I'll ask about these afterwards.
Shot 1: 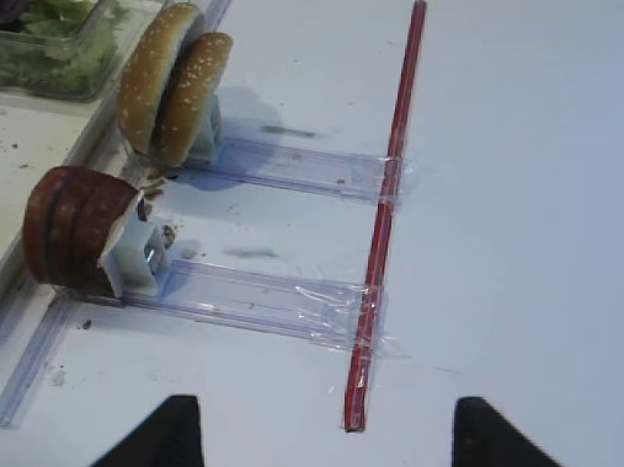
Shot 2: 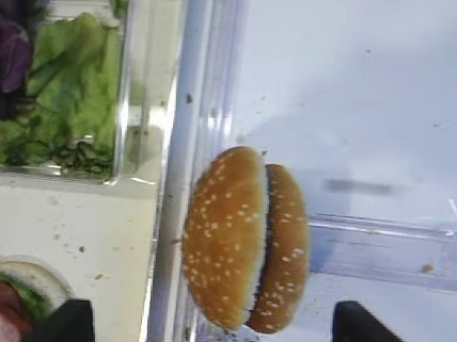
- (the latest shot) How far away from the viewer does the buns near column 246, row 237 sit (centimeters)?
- 23.0 cm
